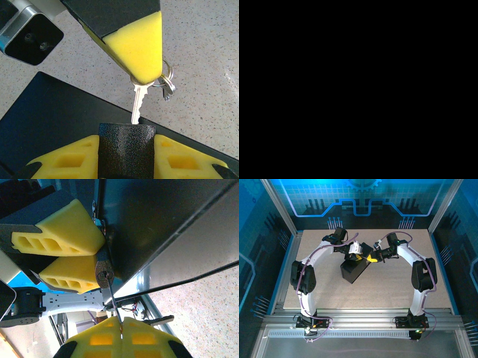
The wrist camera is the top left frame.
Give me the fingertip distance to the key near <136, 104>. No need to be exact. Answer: 1 in
